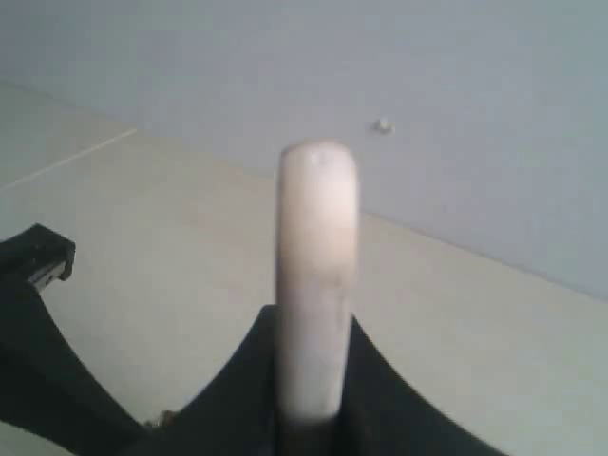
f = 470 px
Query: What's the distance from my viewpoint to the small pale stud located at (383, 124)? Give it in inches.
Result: Roughly 21 in.
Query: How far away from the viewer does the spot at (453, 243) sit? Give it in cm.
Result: Roughly 57 cm.
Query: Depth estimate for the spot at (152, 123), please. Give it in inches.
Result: Roughly 34 in.
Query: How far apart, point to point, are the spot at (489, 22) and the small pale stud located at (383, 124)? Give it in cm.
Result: Roughly 16 cm.
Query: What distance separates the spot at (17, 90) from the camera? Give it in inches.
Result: Roughly 44 in.
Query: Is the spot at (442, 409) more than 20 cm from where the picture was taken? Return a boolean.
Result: True
